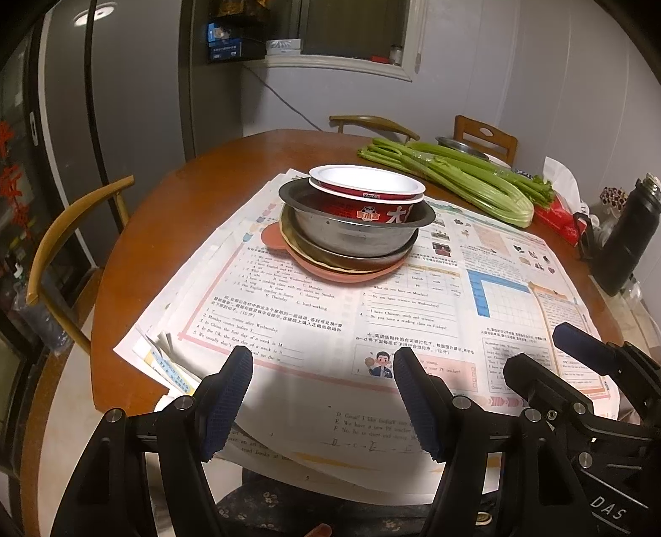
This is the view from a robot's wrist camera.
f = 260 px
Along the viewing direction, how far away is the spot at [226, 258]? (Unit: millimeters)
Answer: Roughly 259 mm from the viewpoint.
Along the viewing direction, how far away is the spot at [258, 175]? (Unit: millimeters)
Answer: Roughly 431 mm from the viewpoint.
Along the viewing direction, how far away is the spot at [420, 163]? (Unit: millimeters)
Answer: Roughly 491 mm from the viewpoint.
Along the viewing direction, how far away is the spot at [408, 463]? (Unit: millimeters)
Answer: Roughly 132 mm from the viewpoint.
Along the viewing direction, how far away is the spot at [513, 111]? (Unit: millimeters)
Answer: Roughly 1020 mm from the viewpoint.
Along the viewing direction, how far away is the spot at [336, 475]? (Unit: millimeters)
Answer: Roughly 125 mm from the viewpoint.
